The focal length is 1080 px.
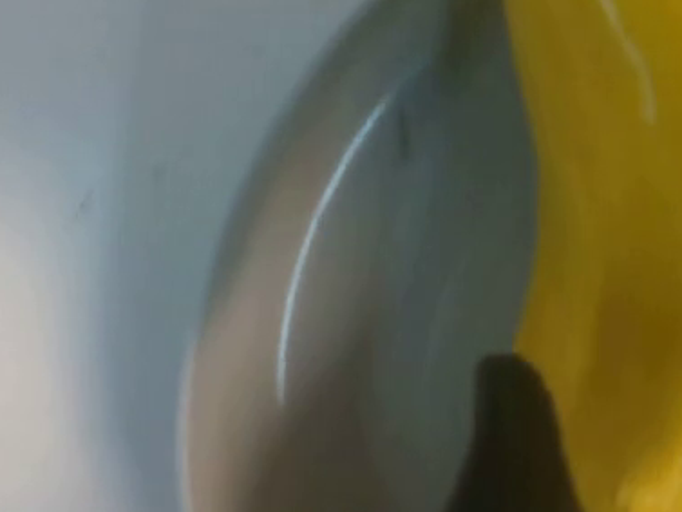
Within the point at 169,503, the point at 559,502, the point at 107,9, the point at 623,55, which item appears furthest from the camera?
the point at 169,503

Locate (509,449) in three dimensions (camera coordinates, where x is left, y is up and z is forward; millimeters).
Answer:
(-15, -17, 95)

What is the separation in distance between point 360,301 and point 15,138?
56mm

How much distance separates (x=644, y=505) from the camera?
13.4cm

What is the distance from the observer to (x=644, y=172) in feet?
0.427

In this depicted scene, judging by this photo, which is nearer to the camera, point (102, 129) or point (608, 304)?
point (608, 304)

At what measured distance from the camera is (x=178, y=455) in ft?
0.569

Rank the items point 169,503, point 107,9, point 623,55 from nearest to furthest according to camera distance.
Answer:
1. point 623,55
2. point 107,9
3. point 169,503

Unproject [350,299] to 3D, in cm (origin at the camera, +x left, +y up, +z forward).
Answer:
(-0.1, -0.7, 16.7)

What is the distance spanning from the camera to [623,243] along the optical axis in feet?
0.435

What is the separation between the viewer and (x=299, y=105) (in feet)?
0.510

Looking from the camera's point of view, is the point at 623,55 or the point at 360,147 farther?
the point at 360,147

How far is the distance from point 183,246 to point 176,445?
0.032 meters

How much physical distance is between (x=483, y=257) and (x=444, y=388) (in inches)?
0.90

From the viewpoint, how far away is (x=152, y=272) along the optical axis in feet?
0.531

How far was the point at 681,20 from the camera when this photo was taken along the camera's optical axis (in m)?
0.124

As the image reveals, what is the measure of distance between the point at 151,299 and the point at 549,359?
6.1cm

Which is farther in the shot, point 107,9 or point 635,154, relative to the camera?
point 107,9

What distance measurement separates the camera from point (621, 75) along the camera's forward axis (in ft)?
0.417

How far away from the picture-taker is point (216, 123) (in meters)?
0.155

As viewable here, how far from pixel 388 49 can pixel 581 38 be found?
35 mm

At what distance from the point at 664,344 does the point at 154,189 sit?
0.073 meters

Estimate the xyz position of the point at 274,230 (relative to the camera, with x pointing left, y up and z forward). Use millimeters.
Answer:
(10, 4, 161)
